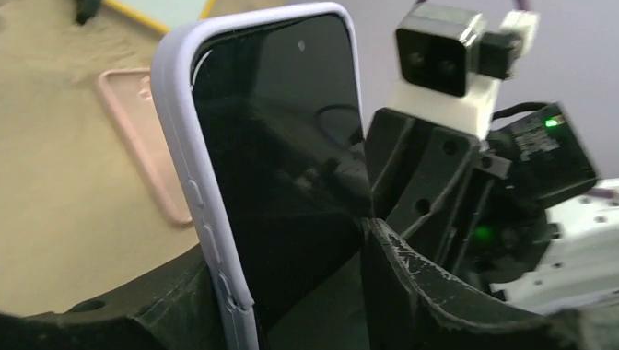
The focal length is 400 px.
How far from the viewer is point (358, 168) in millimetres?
145

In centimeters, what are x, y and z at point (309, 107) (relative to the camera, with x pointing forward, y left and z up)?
(12.0, 0.0, 2.1)

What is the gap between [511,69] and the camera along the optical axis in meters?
0.196

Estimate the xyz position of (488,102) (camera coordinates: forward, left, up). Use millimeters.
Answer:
(211, -98, 40)

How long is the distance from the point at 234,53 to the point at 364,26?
66.5 cm

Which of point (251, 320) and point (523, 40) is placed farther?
point (523, 40)

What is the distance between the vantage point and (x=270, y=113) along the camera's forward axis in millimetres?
108

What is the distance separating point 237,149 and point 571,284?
1.362ft

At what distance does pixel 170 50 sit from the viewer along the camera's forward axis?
8.8 centimetres

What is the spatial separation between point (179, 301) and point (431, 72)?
17.7 centimetres

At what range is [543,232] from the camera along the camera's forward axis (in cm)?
29.7

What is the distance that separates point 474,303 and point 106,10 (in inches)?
17.10

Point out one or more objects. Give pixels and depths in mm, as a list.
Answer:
- pink case (136, 135): 354 mm
- phone (289, 167): 118 mm

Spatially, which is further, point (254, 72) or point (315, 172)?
point (315, 172)

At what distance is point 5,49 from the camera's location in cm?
30.1

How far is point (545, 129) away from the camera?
0.242 meters

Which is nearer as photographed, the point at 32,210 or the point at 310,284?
the point at 310,284

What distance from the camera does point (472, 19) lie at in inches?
7.41
